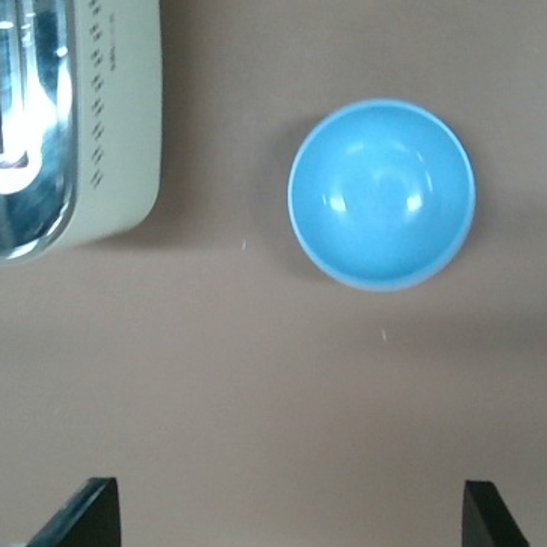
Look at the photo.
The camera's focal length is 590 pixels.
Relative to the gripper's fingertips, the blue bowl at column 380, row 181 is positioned 51 millimetres right, 124 millimetres up and 304 millimetres forward.
